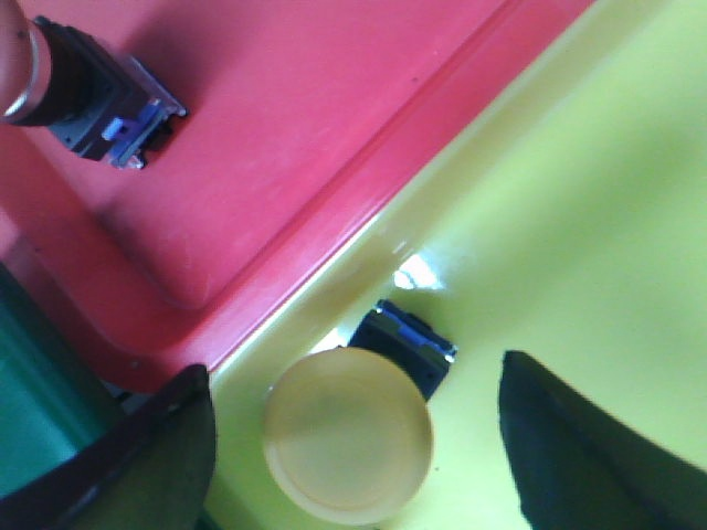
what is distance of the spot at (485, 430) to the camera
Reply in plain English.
It's about 0.188 metres away.
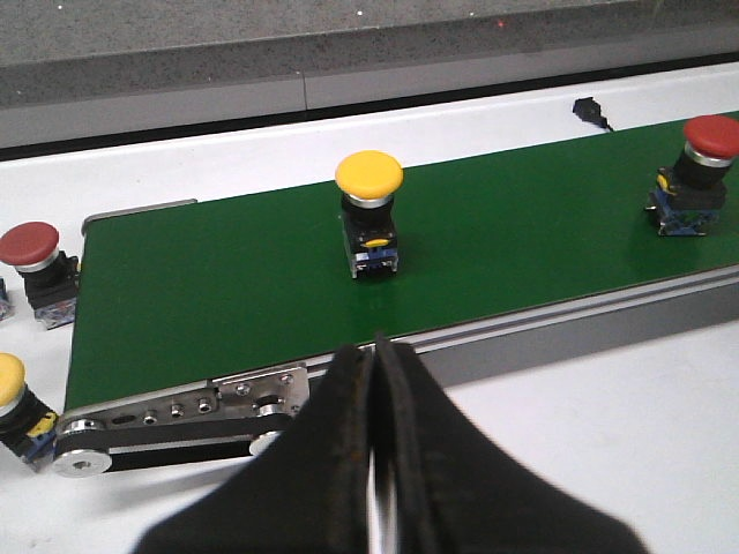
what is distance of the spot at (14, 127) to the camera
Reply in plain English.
It's about 0.538 metres away.
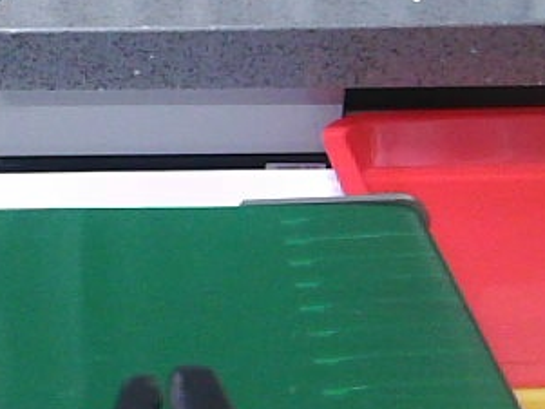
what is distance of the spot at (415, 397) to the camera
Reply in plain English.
It's about 0.282 metres away.
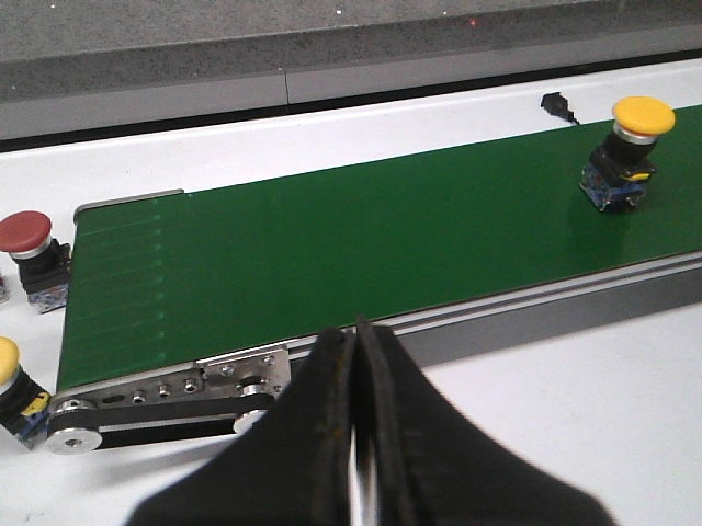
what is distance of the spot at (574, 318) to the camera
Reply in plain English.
It's about 0.391 metres away.
